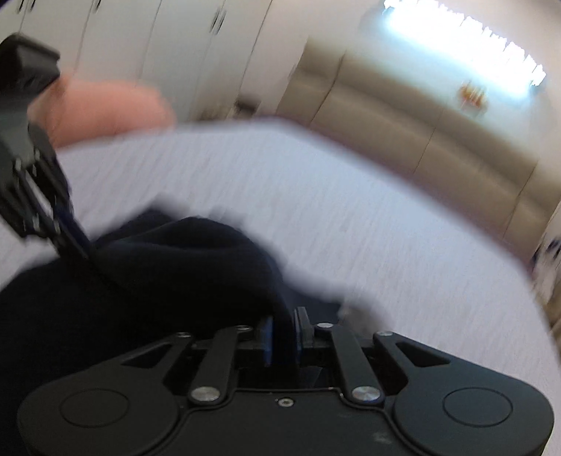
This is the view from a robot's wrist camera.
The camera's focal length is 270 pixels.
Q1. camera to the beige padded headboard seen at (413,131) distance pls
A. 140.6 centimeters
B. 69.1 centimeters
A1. A

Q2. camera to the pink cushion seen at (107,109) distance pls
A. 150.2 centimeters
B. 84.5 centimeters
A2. B

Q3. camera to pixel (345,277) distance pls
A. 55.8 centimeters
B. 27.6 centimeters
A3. A

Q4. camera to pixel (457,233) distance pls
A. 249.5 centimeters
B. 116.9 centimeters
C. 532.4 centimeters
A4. B

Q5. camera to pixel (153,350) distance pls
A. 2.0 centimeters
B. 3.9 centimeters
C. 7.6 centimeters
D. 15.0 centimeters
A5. C

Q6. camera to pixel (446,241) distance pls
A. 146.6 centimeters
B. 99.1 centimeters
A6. B

